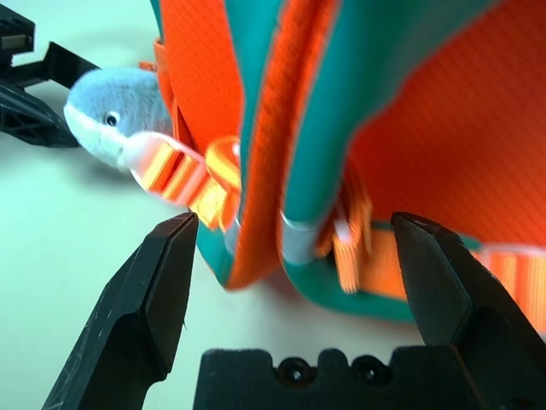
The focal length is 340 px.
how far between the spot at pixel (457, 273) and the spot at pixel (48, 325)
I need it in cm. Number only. 22.7
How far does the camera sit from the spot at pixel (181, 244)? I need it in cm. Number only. 10.3
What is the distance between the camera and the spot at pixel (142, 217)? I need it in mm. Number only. 245
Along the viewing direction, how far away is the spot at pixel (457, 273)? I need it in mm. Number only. 83
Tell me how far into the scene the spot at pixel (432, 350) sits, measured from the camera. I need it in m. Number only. 0.062
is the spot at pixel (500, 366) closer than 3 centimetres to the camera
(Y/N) N
